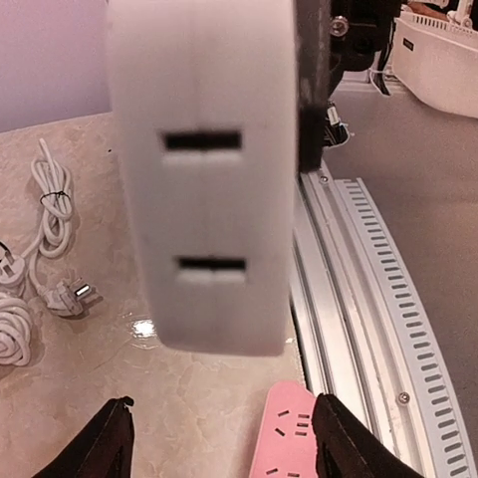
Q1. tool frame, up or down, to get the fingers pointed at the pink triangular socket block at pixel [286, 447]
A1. down

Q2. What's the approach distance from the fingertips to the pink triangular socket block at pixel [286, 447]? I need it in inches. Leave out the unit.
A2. 2.2

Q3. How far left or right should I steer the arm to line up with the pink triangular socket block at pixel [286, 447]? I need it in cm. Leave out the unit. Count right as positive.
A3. +4.3

